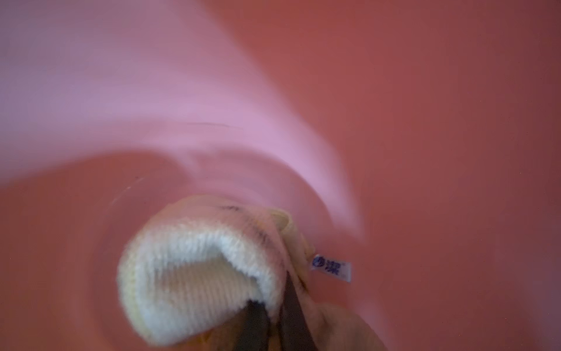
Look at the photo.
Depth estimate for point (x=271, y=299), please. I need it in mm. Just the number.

72

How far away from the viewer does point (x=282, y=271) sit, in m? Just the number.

0.077

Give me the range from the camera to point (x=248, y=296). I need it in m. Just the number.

0.073

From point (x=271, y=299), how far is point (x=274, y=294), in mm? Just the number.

2

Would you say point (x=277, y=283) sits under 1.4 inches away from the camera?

no

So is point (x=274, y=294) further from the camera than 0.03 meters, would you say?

yes

